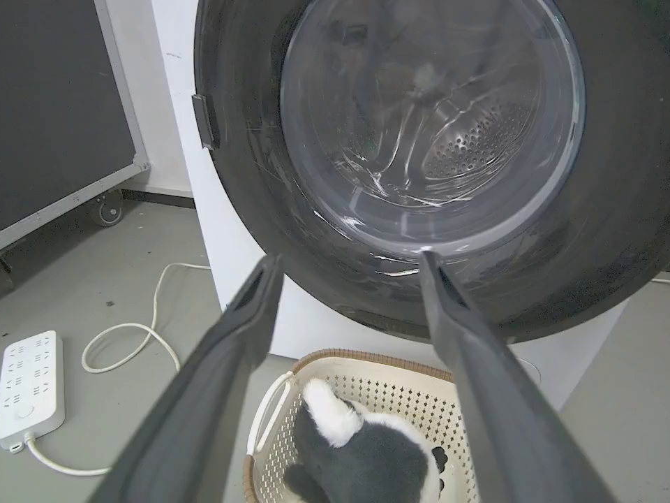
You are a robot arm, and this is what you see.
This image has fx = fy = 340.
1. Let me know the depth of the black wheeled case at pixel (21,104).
The black wheeled case at pixel (21,104) sits about 816 millimetres away.
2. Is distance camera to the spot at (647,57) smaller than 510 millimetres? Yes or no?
yes
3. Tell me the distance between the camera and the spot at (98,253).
The camera is 1042 millimetres from the spot at (98,253).
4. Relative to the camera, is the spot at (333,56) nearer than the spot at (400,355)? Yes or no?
yes
